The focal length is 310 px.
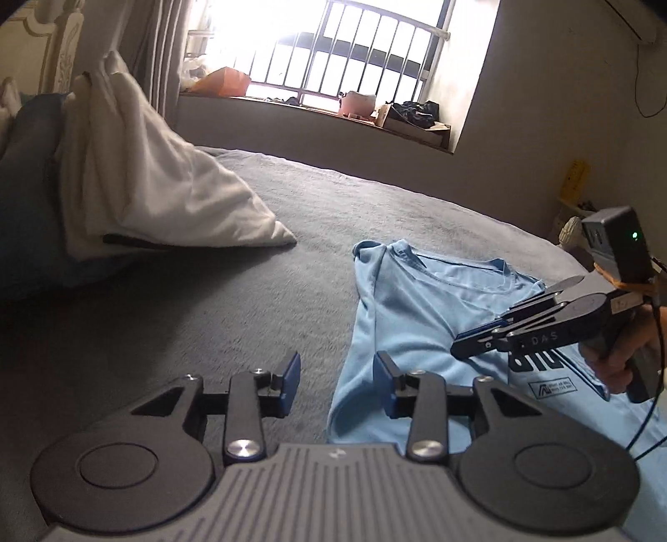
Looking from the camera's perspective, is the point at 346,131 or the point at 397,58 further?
the point at 397,58

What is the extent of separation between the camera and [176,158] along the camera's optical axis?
231 mm

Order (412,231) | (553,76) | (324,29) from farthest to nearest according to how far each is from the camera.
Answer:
(324,29)
(553,76)
(412,231)

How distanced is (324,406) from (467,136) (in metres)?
1.574

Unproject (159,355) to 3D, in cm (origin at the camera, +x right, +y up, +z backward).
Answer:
(-11.7, -4.7, -17.5)

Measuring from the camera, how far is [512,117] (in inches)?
49.58

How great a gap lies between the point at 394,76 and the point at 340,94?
41.6cm

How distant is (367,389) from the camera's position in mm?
190

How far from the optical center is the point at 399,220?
55.2cm

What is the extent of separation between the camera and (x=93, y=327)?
172mm

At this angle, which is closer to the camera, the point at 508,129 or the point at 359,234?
the point at 359,234

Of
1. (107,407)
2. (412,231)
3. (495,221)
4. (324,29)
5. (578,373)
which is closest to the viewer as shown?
(107,407)

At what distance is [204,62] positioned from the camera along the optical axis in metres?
1.316

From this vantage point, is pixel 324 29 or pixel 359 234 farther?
pixel 324 29

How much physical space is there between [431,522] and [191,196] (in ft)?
0.905

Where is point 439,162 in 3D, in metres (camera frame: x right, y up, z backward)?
(0.511, 0.608, -1.417)

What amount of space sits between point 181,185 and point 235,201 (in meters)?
0.086

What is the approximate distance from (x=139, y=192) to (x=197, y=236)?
0.079 m

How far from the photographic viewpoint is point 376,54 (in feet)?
5.534

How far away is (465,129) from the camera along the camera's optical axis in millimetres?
1330

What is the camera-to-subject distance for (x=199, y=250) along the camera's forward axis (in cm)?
29.3

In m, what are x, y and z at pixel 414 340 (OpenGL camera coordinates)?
(0.065, -0.048, -0.254)

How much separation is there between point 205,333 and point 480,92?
64.31 inches
